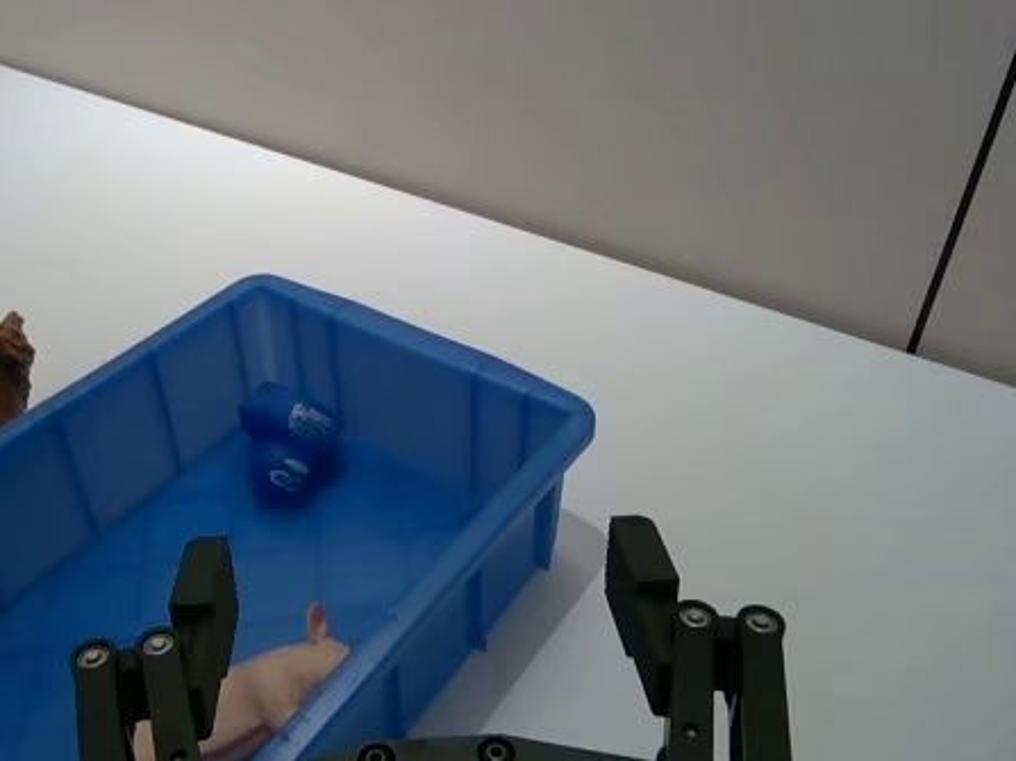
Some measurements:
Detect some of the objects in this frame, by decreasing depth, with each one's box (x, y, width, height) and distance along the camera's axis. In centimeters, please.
blue can: [239, 382, 102, 77], 38.6 cm
blue can: [248, 438, 77, 66], 37.9 cm

